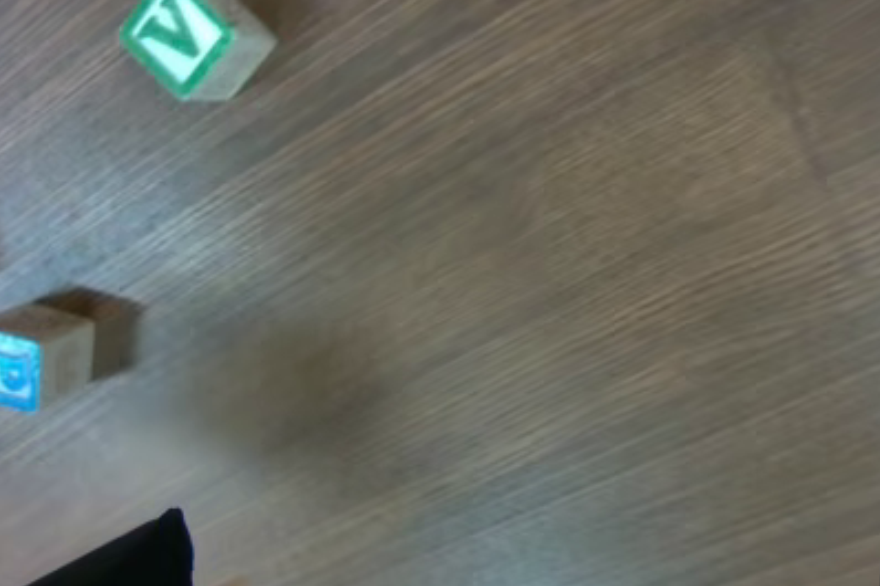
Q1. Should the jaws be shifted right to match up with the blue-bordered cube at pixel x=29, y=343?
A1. no

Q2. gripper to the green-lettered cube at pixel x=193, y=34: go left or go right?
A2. left

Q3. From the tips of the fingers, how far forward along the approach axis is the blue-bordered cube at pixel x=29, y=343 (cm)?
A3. 15.5 cm

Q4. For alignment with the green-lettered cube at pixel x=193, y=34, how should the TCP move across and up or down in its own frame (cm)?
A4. left: 10.9 cm, then up: 5.3 cm

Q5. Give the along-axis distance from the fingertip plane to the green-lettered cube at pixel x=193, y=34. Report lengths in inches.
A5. 6.5 in

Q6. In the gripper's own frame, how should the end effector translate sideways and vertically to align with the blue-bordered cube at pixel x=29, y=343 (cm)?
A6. left: 18.6 cm, then down: 5.3 cm

